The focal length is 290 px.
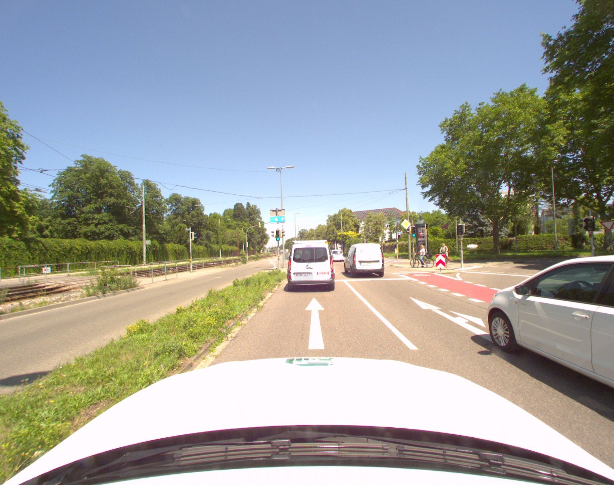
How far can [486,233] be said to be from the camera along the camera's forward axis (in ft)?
181

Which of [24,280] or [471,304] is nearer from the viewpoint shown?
[471,304]

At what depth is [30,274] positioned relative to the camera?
19352mm

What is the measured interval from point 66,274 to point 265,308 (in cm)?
2562

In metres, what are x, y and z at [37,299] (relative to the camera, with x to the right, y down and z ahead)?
(-9.99, 2.09, 10.84)

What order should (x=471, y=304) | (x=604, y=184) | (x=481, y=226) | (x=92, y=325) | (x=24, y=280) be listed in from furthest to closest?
(x=481, y=226) > (x=604, y=184) > (x=24, y=280) > (x=471, y=304) > (x=92, y=325)

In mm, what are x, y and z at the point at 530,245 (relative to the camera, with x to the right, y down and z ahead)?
(37837, 488, 49956)

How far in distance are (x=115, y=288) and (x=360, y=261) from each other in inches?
429

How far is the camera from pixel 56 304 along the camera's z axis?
29.4 ft

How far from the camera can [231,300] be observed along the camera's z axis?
761cm

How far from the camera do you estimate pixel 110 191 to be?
122ft

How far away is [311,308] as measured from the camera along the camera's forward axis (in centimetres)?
773

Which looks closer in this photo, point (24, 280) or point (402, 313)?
point (402, 313)

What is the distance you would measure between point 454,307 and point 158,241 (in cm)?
5165

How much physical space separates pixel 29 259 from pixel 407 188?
37.9 meters

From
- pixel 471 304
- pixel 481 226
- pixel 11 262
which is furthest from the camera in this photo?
pixel 481 226

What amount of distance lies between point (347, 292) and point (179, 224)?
58.8 meters

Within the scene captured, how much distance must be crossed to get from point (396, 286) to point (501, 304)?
7322mm

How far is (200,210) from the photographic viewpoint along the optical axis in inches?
2537

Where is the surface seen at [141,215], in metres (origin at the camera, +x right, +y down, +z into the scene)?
(-23.90, -3.86, 42.43)

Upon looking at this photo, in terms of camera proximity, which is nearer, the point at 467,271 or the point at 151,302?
the point at 151,302

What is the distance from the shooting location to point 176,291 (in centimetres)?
1184

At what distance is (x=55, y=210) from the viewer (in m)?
41.2
